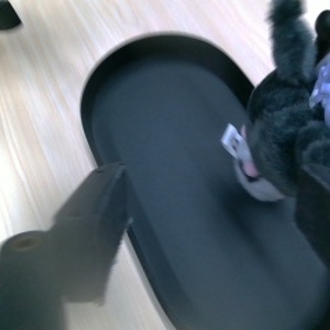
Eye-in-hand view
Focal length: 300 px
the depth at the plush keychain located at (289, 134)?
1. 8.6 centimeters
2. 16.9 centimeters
2. 16.9 centimeters
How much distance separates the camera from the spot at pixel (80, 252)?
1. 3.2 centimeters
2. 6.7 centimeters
2. 6.7 centimeters
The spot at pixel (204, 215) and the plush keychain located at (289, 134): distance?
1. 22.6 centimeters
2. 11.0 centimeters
2. 11.0 centimeters
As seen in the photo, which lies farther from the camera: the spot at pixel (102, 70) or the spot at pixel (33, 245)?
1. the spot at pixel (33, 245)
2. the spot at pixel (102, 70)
2. the spot at pixel (102, 70)
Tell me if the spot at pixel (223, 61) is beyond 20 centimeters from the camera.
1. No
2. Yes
2. Yes
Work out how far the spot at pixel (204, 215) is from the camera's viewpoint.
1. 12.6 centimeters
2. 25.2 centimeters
2. 25.2 centimeters
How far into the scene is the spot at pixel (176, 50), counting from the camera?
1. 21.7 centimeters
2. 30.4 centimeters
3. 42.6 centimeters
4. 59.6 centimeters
2. 30.4 centimeters
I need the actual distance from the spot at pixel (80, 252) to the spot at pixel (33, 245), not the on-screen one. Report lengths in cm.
1.1 centimeters.
